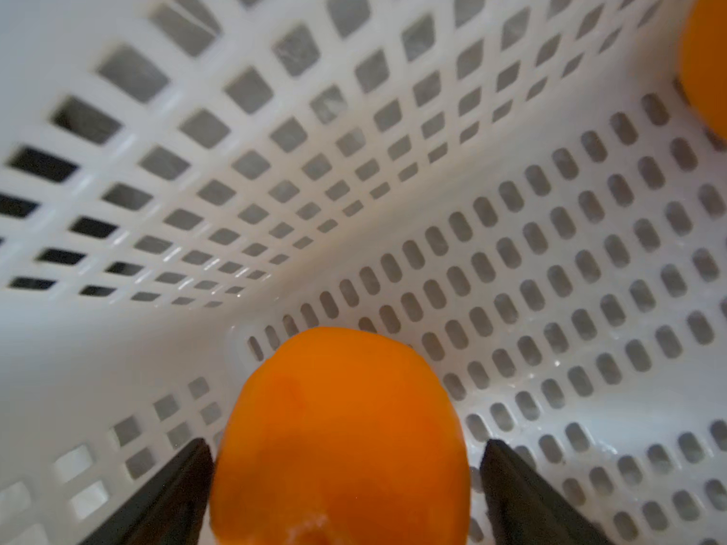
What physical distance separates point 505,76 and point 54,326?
13.4 centimetres

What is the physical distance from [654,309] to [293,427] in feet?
0.383

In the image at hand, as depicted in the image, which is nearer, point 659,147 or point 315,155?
point 315,155

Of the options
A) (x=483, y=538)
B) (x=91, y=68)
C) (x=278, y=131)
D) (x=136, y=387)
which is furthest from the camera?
(x=483, y=538)

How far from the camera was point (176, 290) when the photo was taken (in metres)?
0.101

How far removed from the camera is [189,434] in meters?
0.107

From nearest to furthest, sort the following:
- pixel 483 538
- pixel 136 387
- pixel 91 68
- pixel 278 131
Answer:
1. pixel 91 68
2. pixel 278 131
3. pixel 136 387
4. pixel 483 538

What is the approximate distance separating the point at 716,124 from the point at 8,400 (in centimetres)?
20.1

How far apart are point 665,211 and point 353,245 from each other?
99 mm

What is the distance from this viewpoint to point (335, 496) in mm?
69

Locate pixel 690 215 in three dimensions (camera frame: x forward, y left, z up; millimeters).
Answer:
(106, -100, 17)

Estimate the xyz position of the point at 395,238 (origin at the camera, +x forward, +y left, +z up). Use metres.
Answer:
(0.120, -0.011, 0.012)

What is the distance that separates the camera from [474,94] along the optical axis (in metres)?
0.090

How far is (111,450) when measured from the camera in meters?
0.087

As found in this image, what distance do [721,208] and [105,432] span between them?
19.3 cm

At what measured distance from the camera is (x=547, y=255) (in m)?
0.113

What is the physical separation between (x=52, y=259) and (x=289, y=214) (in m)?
0.056

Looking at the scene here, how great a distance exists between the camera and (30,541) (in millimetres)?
68

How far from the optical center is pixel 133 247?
2.94 inches

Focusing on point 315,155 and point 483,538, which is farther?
point 483,538

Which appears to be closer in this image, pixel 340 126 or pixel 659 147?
pixel 340 126

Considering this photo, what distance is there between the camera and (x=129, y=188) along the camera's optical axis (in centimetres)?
6.2

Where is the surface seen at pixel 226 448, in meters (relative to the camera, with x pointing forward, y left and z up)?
(0.081, 0.036, -0.042)
